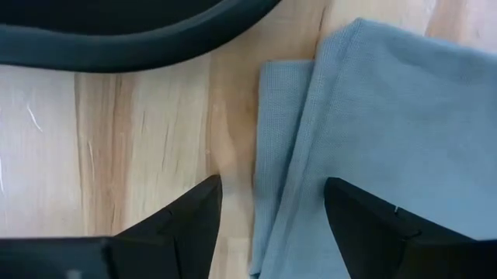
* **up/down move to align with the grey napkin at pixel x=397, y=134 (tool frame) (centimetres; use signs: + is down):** -2.2
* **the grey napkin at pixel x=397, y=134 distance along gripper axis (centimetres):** 0.6
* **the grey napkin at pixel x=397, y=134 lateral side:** right
